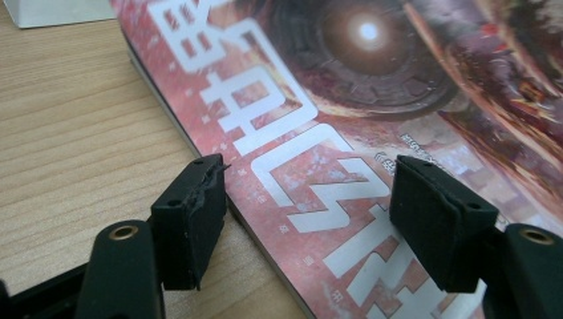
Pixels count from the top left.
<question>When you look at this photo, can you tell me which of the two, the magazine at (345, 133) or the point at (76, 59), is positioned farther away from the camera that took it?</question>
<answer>the point at (76, 59)</answer>
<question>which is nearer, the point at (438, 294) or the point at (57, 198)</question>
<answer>the point at (438, 294)</answer>
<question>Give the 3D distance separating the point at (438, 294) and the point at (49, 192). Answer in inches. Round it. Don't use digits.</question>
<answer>five inches</answer>
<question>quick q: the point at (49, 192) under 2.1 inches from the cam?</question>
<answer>no</answer>
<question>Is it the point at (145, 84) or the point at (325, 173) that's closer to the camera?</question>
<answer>the point at (325, 173)</answer>
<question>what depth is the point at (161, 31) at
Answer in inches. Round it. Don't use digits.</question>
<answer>five inches</answer>
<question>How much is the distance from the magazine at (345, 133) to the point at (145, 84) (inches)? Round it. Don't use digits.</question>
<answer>four inches</answer>
